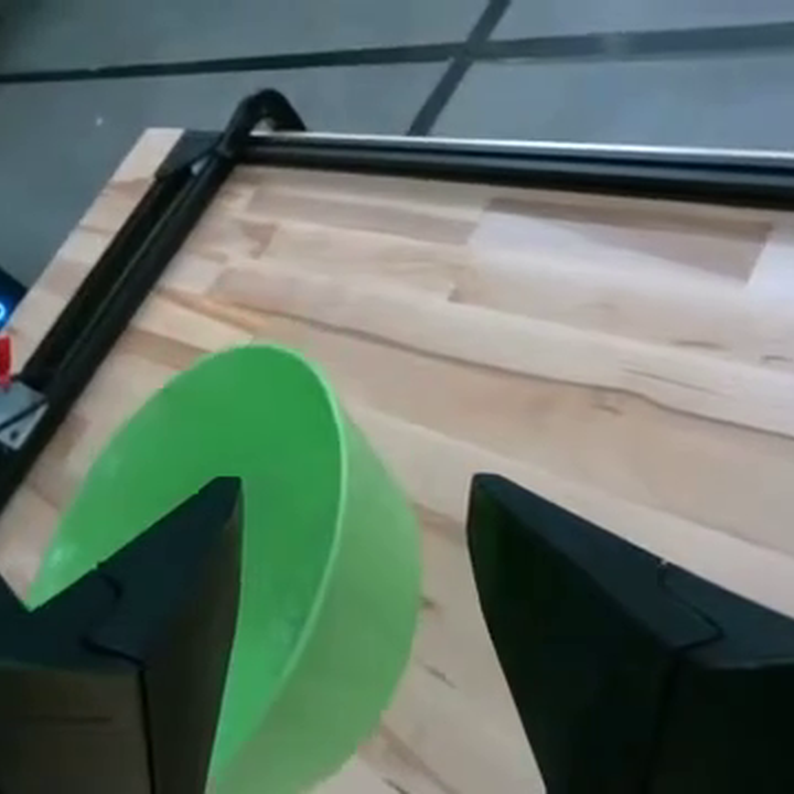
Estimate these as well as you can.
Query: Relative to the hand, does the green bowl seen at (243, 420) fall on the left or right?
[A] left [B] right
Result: [A]
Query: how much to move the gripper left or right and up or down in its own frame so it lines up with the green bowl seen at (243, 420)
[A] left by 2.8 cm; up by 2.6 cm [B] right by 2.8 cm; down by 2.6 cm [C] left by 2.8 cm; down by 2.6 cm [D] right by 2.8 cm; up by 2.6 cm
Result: [C]
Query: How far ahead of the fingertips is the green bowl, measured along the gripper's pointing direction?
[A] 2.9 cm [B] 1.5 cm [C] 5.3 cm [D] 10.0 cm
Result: [D]
